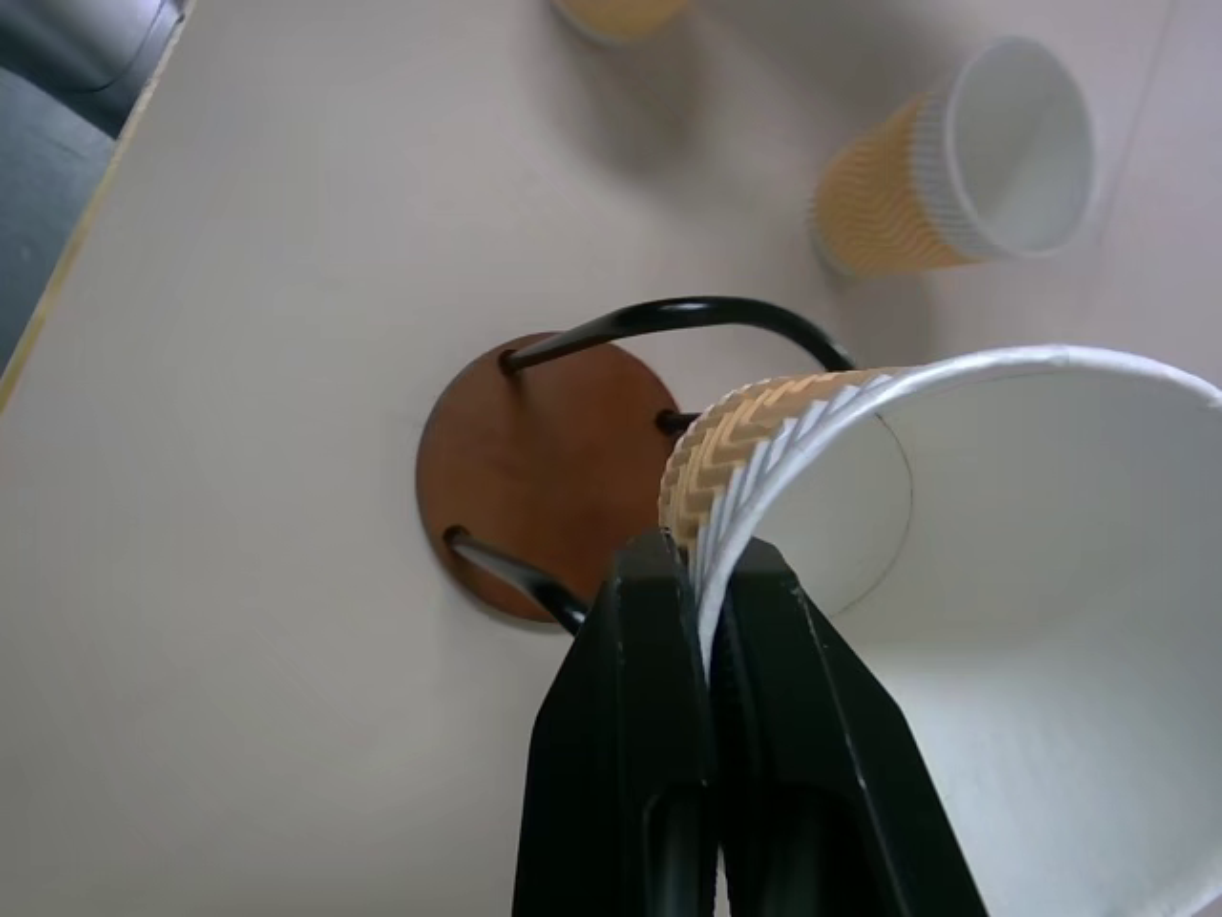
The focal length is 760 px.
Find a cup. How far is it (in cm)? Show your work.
Location: (940, 195)
Edge pixels: (903, 105), (1011, 256)
Span in the image = √((1011 − 903)² + (256 − 105)²) = 186 px
True span ≈ 6.4 cm
Distance from the camera = focal length × true span / span in the image = 760 × 6.4 / 186 = 26.2 cm
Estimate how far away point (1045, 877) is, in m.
0.10
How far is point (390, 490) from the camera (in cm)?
26.5
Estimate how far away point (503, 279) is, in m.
0.28
